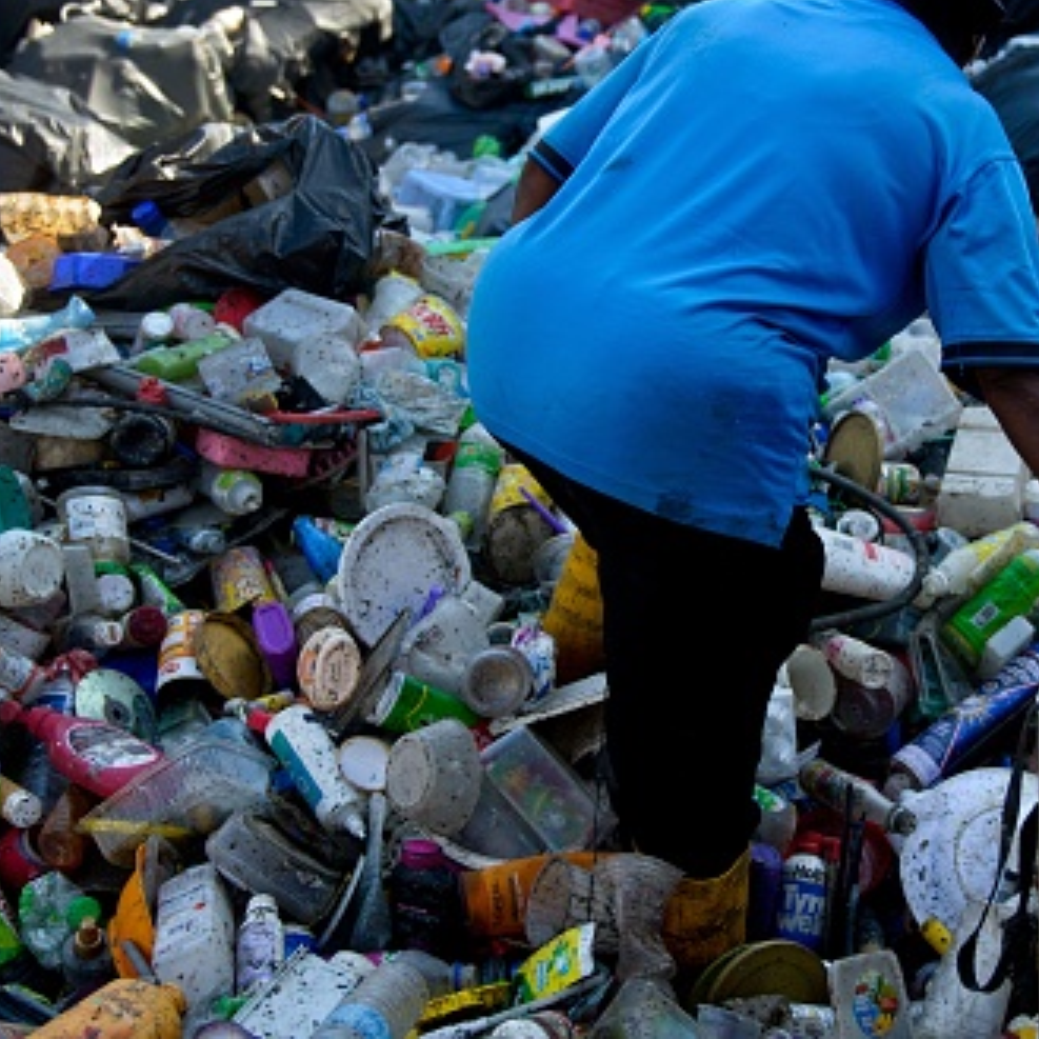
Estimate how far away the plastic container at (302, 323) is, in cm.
418.4
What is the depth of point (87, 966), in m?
2.662
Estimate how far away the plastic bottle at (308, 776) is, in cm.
293.9
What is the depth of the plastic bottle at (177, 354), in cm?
391.2
